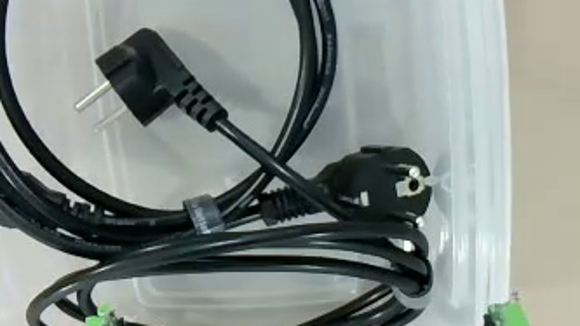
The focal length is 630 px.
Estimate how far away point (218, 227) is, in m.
0.231
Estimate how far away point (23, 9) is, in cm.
29.1
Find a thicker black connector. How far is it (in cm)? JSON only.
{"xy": [143, 70], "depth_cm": 25.4}
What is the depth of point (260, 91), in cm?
28.8
